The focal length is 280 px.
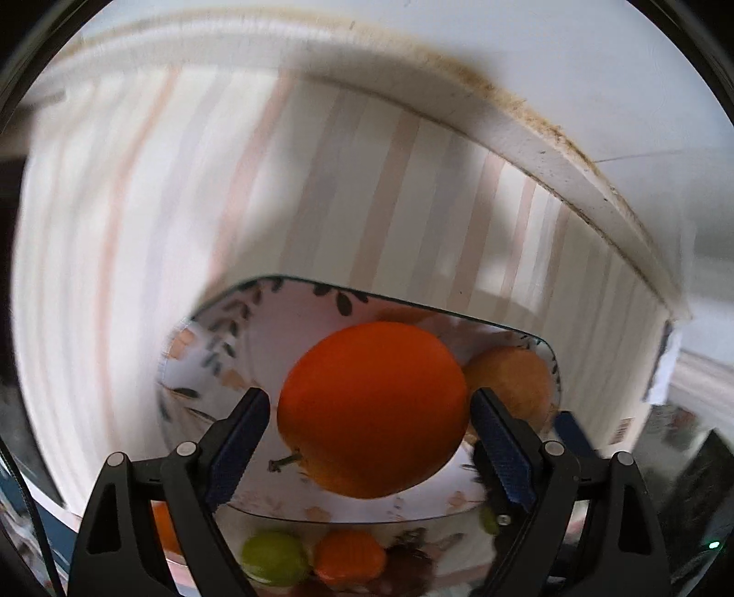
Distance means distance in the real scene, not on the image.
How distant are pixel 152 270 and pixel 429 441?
169 mm

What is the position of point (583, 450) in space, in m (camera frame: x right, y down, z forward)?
(0.140, 0.091, 0.126)

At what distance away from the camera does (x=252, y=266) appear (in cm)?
14.0

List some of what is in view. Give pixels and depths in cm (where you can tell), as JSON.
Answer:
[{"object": "large orange", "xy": [372, 409], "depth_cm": 9.9}, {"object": "yellow-red apple", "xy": [514, 381], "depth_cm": 12.6}, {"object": "green fruit", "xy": [275, 558]}, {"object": "small orange fruit", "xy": [351, 558]}]

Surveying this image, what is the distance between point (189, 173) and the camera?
0.120 m

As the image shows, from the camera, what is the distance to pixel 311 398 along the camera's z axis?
102 mm

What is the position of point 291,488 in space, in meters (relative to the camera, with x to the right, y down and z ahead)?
(-0.052, 0.119, 0.157)

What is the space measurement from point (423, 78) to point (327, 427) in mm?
169

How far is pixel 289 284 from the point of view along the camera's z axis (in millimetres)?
124

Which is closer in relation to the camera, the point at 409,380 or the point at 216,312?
the point at 409,380

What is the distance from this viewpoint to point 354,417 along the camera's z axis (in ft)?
0.323

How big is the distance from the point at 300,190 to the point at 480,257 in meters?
0.117

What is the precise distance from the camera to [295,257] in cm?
14.5

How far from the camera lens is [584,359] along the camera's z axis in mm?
220

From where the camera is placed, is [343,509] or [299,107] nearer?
[299,107]

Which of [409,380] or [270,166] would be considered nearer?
[409,380]

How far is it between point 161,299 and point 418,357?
14.4 cm

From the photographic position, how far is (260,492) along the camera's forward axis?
0.150 meters
